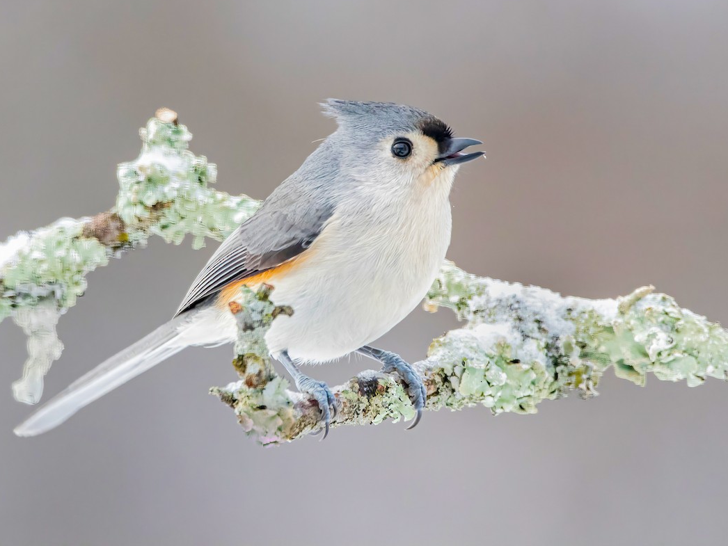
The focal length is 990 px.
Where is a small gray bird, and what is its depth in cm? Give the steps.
Pixel: (319, 257)
Opposite edges: (19, 433), (476, 140)
Span in pixels = sqrt((476 - 19)^2 + (433 - 140)^2) = 543 px
True span: about 14.0 cm
Depth = focal length * true span / span in pixels = 990 * 14.0 / 543 = 25.5 cm
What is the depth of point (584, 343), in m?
0.247
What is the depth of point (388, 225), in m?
0.245
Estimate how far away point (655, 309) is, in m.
0.235
